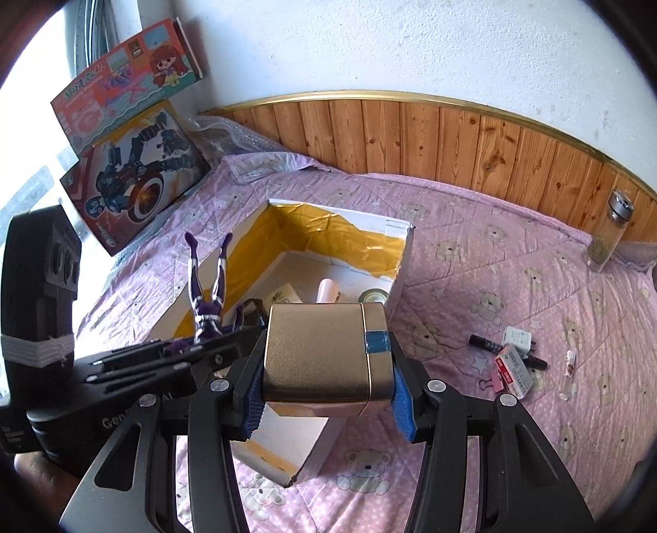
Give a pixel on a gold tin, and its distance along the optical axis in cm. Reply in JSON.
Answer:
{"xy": [325, 353], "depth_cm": 9.8}

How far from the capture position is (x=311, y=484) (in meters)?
0.211

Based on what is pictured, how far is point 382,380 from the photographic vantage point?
90 mm

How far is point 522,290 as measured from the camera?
1.097ft

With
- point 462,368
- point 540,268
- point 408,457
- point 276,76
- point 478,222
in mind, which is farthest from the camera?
point 276,76

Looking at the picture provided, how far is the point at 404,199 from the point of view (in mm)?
543

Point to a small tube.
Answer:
(569, 371)

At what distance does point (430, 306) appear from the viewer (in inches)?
13.86

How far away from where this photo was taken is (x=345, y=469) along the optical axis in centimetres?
21.9

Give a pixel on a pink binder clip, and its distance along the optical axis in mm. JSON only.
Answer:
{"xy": [495, 383], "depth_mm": 248}

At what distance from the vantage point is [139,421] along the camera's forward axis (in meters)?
0.053

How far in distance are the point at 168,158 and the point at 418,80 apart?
73.9 cm

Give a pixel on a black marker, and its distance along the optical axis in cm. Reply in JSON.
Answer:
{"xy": [487, 343], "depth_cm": 28.1}

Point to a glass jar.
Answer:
(610, 234)

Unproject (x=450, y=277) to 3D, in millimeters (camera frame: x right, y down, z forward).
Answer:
(206, 9, 381)

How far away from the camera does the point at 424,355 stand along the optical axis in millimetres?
302

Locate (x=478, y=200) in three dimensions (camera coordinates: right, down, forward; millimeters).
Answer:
(364, -170, 507)

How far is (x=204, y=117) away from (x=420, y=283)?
2.639 ft

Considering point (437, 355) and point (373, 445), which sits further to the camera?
point (437, 355)

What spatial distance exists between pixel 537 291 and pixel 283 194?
0.606 meters

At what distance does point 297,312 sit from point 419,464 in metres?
0.250

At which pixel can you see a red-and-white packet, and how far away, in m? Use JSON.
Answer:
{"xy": [513, 371], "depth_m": 0.230}

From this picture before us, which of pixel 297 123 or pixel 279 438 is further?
pixel 297 123
